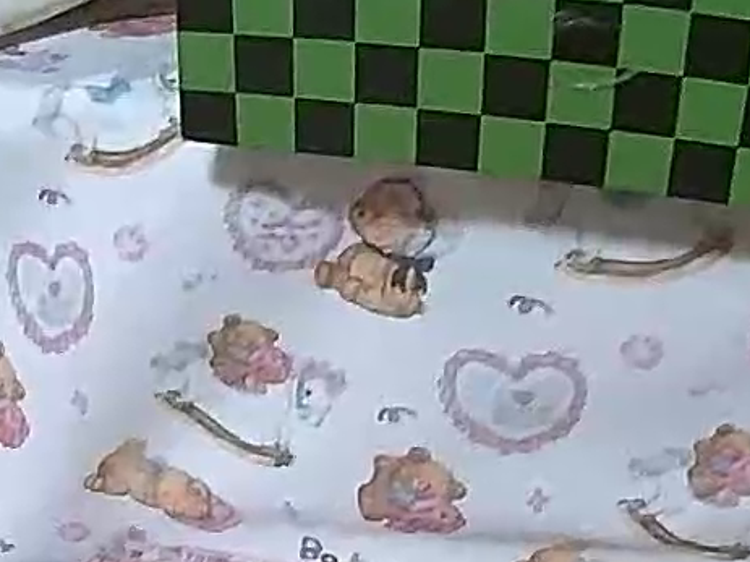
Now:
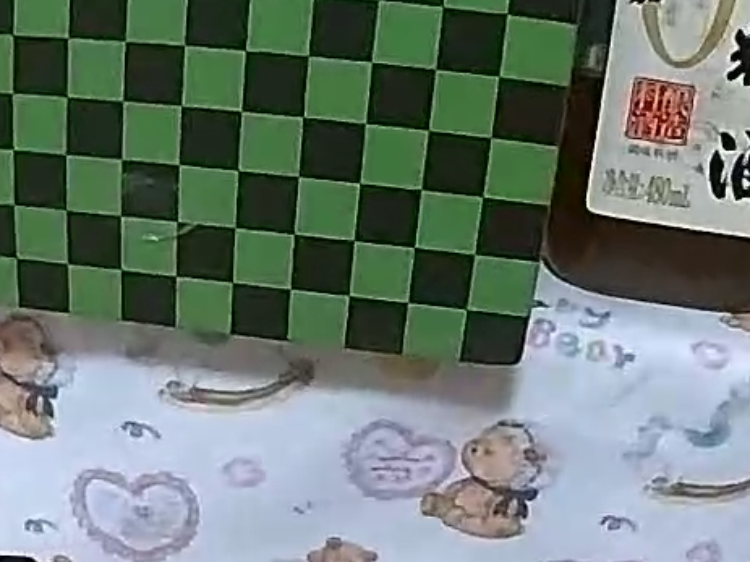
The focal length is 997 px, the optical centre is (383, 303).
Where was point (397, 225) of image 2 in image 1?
out of view
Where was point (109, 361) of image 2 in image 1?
[501, 228]
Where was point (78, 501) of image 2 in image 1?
[446, 385]
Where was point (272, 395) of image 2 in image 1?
[683, 267]
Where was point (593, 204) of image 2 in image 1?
out of view
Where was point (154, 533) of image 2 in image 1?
[531, 420]
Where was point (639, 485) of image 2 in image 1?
out of view
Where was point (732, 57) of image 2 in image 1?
out of view
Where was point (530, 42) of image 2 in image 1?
out of view
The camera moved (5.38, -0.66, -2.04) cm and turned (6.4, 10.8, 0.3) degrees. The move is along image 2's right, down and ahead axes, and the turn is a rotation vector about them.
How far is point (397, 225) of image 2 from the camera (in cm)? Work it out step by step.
In image 1: out of view, so can't triangulate
Depth ≈ 21.2 cm
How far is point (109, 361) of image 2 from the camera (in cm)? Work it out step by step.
In image 1: (501, 228)
Lens distortion: too large to triangulate
Depth ≈ 25.0 cm
